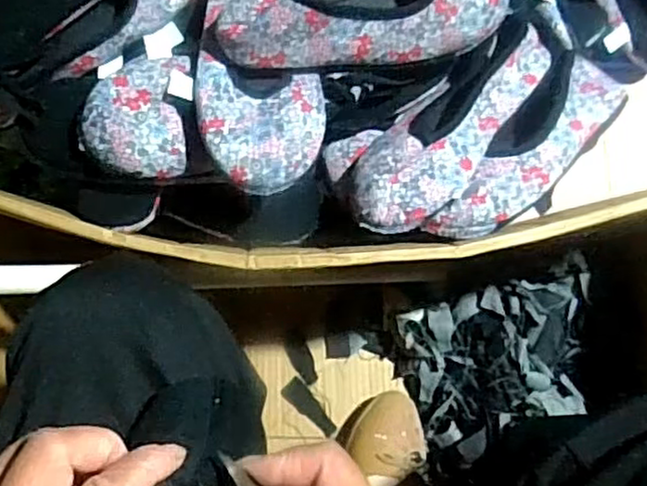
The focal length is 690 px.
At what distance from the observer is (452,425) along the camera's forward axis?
0.77 m

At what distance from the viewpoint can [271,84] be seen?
56.7 centimetres

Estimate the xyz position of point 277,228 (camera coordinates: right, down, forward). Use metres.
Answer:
(-0.045, -0.014, 0.650)

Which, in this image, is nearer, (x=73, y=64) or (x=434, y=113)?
(x=73, y=64)

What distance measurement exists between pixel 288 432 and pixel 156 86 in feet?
1.41

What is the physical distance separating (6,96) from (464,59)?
0.41 meters

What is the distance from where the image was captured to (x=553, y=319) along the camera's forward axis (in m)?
0.77

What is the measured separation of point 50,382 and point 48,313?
0.128 feet

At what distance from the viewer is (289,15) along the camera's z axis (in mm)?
526

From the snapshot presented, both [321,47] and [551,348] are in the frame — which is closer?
[321,47]

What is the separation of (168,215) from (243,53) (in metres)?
0.17

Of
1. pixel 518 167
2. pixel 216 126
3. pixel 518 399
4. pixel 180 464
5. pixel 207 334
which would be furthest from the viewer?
pixel 518 399

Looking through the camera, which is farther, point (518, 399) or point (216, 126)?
point (518, 399)

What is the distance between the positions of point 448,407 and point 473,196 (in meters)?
0.28

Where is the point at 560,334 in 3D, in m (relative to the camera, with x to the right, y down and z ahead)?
(0.253, 0.097, 0.773)

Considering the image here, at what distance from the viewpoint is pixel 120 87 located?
1.785 ft

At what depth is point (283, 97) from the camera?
55.8 centimetres

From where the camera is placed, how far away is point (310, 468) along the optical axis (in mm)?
315

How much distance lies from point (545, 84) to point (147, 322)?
48.3 cm

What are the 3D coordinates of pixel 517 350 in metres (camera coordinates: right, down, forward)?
(0.208, 0.115, 0.776)

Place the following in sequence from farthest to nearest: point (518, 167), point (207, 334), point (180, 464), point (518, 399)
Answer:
point (518, 399), point (518, 167), point (207, 334), point (180, 464)

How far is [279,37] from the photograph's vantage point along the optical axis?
0.54m

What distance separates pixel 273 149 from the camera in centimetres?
53.5
